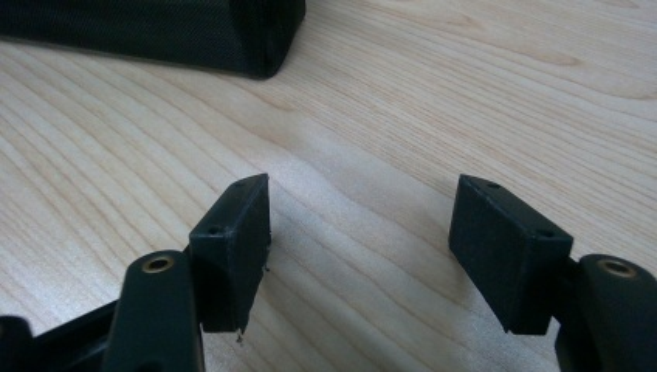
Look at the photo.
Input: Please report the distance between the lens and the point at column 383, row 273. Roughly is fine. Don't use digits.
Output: One hundred millimetres.
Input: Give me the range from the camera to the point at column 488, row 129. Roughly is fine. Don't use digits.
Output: One hundred twenty-seven millimetres.
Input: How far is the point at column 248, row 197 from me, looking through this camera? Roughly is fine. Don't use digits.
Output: Seventy-nine millimetres.
